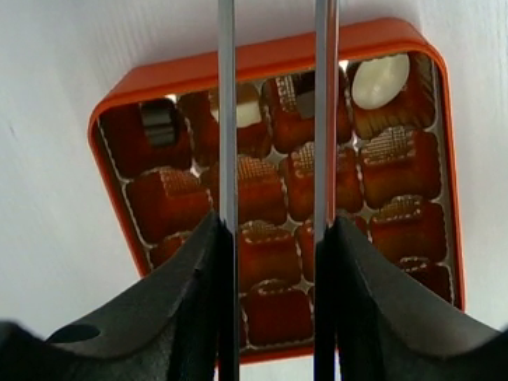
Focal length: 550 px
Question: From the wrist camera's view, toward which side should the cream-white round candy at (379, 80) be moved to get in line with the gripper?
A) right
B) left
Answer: B

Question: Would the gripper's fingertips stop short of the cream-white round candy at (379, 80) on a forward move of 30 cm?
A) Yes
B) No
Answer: B

